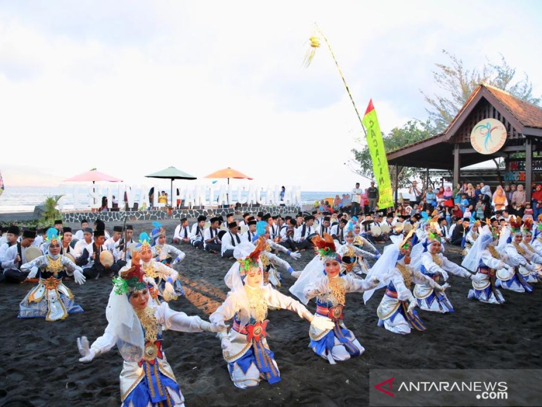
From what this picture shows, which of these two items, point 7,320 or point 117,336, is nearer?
point 117,336

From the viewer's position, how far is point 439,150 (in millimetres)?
20608

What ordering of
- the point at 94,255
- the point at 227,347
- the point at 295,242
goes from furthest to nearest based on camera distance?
the point at 295,242 → the point at 94,255 → the point at 227,347

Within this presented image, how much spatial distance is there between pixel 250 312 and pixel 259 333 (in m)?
0.30

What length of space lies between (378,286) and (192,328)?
295 centimetres

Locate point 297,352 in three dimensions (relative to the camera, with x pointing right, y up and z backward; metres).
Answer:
(0.38, -2.07, -5.55)

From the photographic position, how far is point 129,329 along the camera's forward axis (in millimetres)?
3689

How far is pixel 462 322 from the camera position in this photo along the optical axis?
680cm

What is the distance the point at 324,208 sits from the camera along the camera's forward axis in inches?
922

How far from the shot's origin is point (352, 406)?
165 inches

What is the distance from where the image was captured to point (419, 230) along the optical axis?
10.8 m

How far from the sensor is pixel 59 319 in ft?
22.4

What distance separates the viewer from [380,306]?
652 centimetres

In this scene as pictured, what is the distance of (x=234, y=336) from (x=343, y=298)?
5.17 ft

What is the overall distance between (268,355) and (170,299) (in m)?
3.75

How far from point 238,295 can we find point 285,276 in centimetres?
581

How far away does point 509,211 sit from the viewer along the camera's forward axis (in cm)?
1662

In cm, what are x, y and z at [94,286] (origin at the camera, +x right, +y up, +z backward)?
(-404, -190, -922)

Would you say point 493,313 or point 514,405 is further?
point 493,313

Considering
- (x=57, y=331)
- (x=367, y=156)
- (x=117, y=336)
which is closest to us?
(x=117, y=336)

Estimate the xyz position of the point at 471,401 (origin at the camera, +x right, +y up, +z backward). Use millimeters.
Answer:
(2164, -2134, -4289)

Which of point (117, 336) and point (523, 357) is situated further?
point (523, 357)

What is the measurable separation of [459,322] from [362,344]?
213cm
